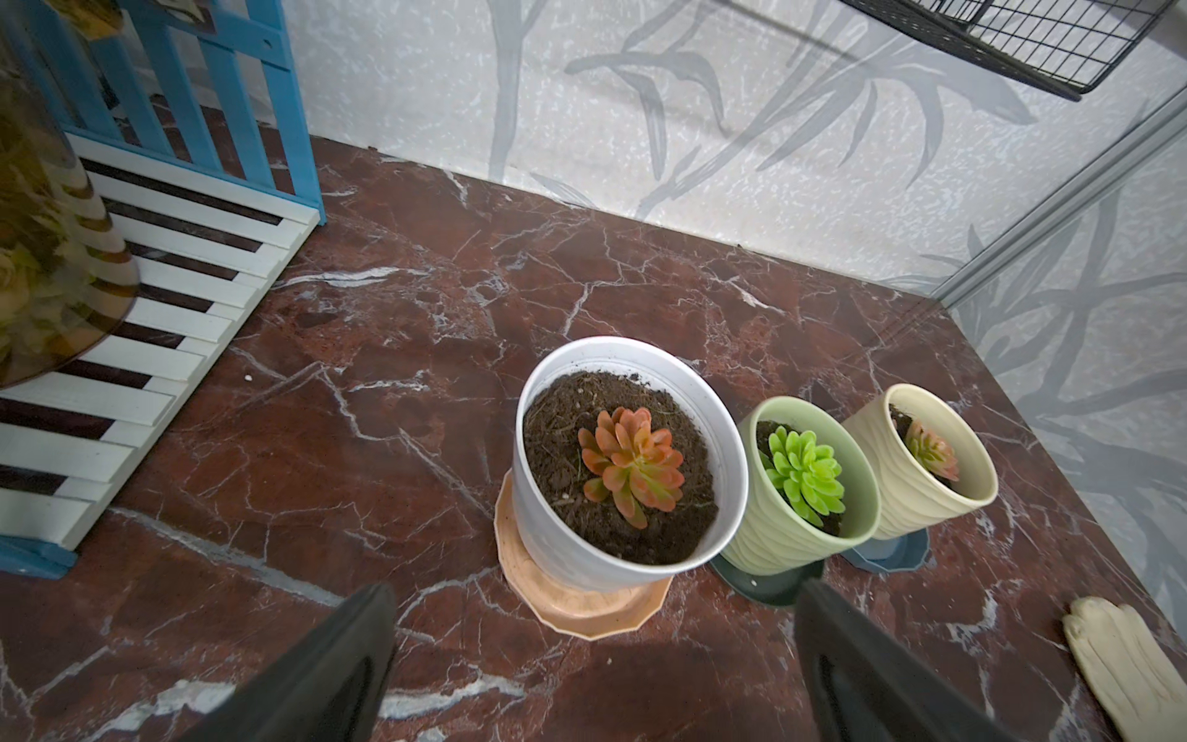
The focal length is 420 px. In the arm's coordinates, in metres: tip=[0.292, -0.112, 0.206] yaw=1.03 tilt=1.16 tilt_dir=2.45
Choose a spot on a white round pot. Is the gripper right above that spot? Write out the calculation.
White round pot: at (921, 503)
Where the gripper would land: (480, 675)
Gap right in the picture ≈ 0.312 m
Gap up in the picture ≈ 0.104 m
Picture right, in the arm's axes = (cos(yaw), sin(yaw)) = (cos(1.03), sin(1.03)) = (0.515, 0.857)
Picture up, in the arm's axes = (-sin(yaw), cos(yaw)) = (-0.857, 0.515)
Move = gap right · picture right + gap up · picture up = 0.312 · (0.515, 0.857) + 0.104 · (-0.857, 0.515) = (0.072, 0.321) m
New position = tip + move = (0.292, -0.112) + (0.072, 0.321) = (0.364, 0.209) m
Length of the move = √(0.072² + 0.321²) = 0.329 m
Lined up (within 0.02 m)? 0.329 ≥ 0.02, so no
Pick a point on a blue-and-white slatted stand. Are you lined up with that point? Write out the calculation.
Blue-and-white slatted stand: at (245, 274)
Where the gripper would land: (480, 675)
Gap right in the picture ≈ -0.214 m
Gap up in the picture ≈ 0.231 m
Picture right, in the arm's axes = (cos(yaw), sin(yaw)) = (cos(1.03), sin(1.03)) = (0.515, 0.857)
Picture up, in the arm's axes = (-sin(yaw), cos(yaw)) = (-0.857, 0.515)
Move = gap right · picture right + gap up · picture up = -0.214 · (0.515, 0.857) + 0.231 · (-0.857, 0.515) = (-0.308, -0.064) m
New position = tip + move = (0.292, -0.112) + (-0.308, -0.064) = (-0.016, -0.176) m
Length of the move = √((-0.308)² + (-0.064)²) = 0.315 m
Lined up (within 0.02 m)? 0.315 ≥ 0.02, so no
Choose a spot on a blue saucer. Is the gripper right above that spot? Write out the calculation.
Blue saucer: at (896, 554)
Where the gripper would land: (480, 675)
Gap right in the picture ≈ 0.366 m
Gap up in the picture ≈ 0.092 m
Picture right, in the arm's axes = (cos(yaw), sin(yaw)) = (cos(1.03), sin(1.03)) = (0.515, 0.857)
Picture up, in the arm's axes = (-sin(yaw), cos(yaw)) = (-0.857, 0.515)
Move = gap right · picture right + gap up · picture up = 0.366 · (0.515, 0.857) + 0.092 · (-0.857, 0.515) = (0.110, 0.361) m
New position = tip + move = (0.292, -0.112) + (0.110, 0.361) = (0.402, 0.249) m
Length of the move = √(0.110² + 0.361²) = 0.377 m
Lined up (within 0.02 m)? 0.377 ≥ 0.02, so no
